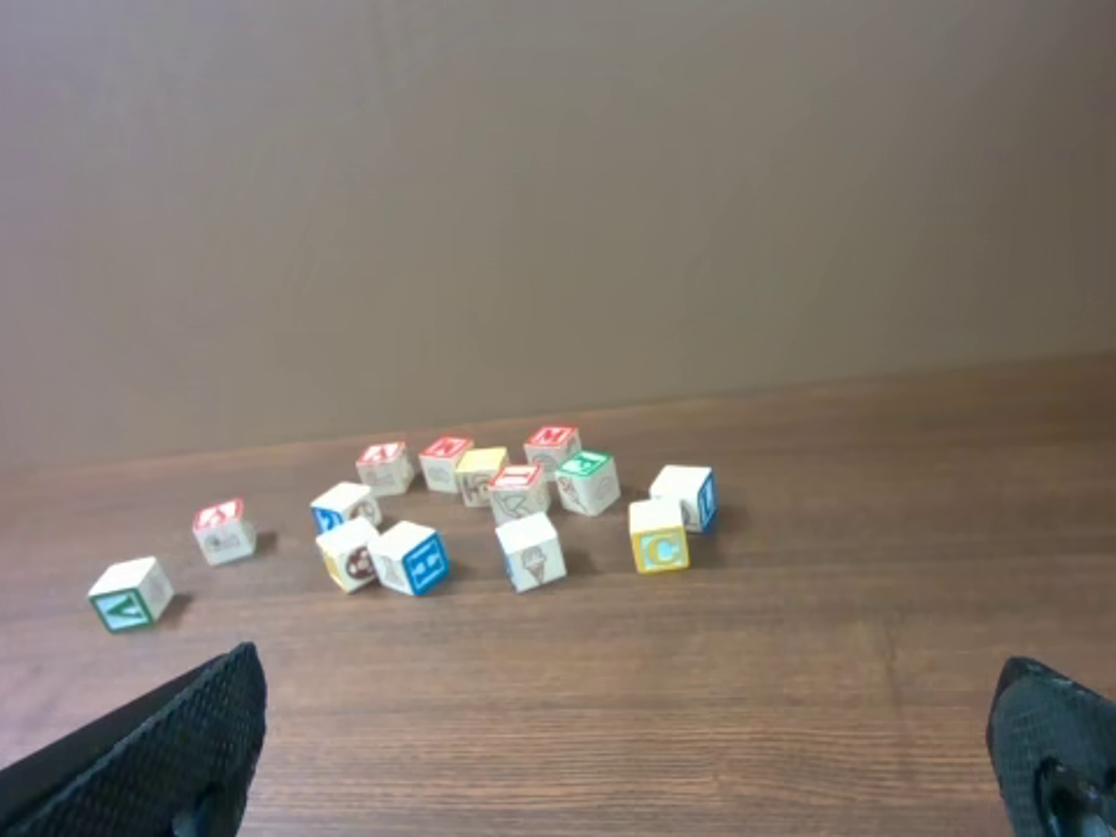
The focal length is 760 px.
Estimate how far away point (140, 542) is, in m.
0.559
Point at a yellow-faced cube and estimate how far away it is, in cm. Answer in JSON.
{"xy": [659, 533], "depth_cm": 41.9}
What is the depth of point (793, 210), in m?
0.561
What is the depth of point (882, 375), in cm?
61.3
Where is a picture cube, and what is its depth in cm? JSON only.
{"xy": [131, 594], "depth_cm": 44.7}
